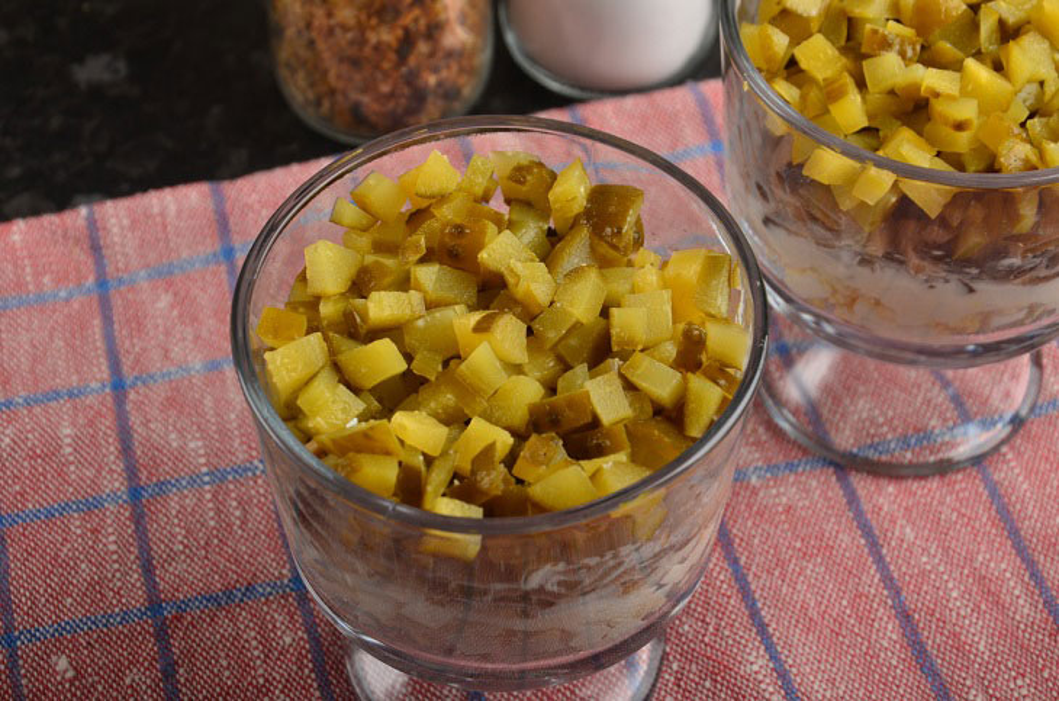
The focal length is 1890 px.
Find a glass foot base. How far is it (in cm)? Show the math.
Location: (892, 404)
Opposite edges: (762, 389), (1026, 418)
Size in pixels = √((1026 − 762)² + (418 − 389)²) = 266 px
Real size ≈ 6.2 cm
Distance from the camera = focal length × real size / size in pixels = 1890 × 6.2 / 266 = 44.1 cm
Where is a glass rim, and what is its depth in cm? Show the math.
Location: (483, 524)
Opposite edges: (231, 324), (766, 333)
Size in pixels = √((766 − 231)² + (333 − 324)²) = 535 px
Real size ≈ 9.3 cm
Distance from the camera = focal length × real size / size in pixels = 1890 × 9.3 / 535 = 32.9 cm
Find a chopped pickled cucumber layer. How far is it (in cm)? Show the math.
Location: (502, 341)
Opposite edges: (267, 350), (746, 333)
Size in pixels = √((746 − 267)² + (350 − 333)²) = 479 px
Real size ≈ 8.6 cm
Distance from the camera = focal length × real size / size in pixels = 1890 × 8.6 / 479 = 33.9 cm
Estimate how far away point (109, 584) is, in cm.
40.2
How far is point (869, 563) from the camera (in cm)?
40.9
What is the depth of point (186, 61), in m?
0.545
